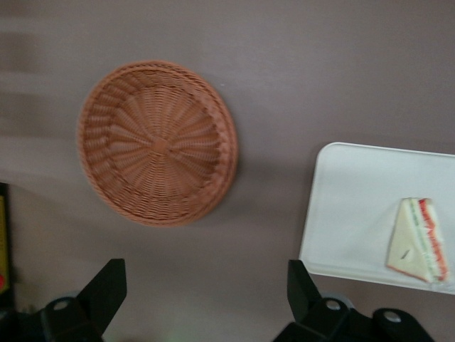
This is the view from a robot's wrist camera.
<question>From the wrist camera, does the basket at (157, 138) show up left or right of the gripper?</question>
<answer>Left</answer>
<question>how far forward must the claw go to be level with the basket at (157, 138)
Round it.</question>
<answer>Roughly 15 inches</answer>
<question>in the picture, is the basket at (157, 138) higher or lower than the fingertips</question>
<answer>Higher</answer>
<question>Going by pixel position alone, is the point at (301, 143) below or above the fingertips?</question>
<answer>Above</answer>
